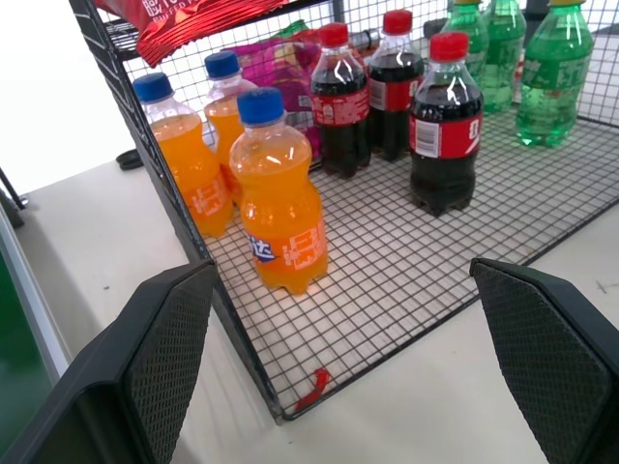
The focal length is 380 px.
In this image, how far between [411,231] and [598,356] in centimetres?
29.6

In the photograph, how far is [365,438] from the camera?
0.701 ft

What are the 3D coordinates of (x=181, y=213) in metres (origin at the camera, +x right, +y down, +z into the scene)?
(-0.061, -0.011, 0.181)

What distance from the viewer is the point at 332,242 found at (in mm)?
357

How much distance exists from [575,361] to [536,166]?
0.405 metres

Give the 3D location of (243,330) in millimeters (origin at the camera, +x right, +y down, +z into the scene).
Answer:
(-30, 43, 175)

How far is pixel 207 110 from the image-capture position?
34.0 cm

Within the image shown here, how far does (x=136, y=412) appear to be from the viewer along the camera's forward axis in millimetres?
60

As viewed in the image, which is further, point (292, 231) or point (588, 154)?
point (588, 154)

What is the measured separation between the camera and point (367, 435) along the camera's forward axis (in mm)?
214

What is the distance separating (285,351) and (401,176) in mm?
246

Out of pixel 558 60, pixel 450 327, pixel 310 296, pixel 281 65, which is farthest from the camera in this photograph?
pixel 281 65

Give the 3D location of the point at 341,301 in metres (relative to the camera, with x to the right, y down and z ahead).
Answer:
(0.026, 0.051, 0.300)

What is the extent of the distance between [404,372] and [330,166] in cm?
24.9

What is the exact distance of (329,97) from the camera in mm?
373

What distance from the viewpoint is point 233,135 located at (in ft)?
1.122

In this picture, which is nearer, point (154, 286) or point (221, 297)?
point (154, 286)

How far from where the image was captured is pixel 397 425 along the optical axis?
216 millimetres

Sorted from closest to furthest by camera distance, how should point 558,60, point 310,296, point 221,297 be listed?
point 221,297 → point 310,296 → point 558,60

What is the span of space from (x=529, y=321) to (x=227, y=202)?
1.083 feet

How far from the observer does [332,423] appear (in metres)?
0.223

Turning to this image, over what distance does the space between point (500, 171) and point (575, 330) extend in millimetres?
385
